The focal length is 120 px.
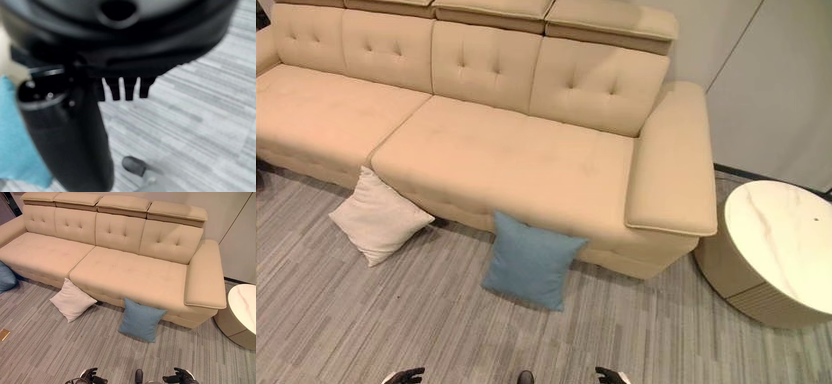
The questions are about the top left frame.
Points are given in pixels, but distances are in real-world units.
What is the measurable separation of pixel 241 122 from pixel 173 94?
11.66 inches

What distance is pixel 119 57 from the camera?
0.05 m

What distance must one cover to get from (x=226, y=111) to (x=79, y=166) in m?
0.65

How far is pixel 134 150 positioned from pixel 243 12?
88.1 cm

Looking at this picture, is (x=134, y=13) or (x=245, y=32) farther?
(x=245, y=32)

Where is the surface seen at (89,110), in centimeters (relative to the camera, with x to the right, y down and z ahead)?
(-1.9, 0.6, 6.2)

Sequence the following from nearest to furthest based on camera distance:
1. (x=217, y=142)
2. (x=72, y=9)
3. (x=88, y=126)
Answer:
(x=72, y=9), (x=88, y=126), (x=217, y=142)

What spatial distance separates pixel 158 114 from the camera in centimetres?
56.3

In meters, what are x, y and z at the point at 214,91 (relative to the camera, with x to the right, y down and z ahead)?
(0.388, -0.037, 0.541)

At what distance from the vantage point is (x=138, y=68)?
0.202 feet

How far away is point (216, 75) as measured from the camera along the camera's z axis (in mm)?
551

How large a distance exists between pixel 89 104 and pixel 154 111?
20.99 inches

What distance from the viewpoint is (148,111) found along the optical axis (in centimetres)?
57.8

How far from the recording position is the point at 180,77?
584 millimetres

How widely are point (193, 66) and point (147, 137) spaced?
1.323 ft

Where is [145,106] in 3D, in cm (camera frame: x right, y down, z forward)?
(8.5, 3.0, 58.7)

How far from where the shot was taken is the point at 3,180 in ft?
2.02

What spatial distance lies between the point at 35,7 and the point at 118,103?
584 mm

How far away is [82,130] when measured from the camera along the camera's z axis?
6.0cm

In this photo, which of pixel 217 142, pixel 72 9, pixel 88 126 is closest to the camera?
pixel 72 9

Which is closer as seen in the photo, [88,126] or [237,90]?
[88,126]

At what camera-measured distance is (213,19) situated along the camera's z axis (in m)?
0.05

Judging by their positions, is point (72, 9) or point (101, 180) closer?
point (72, 9)
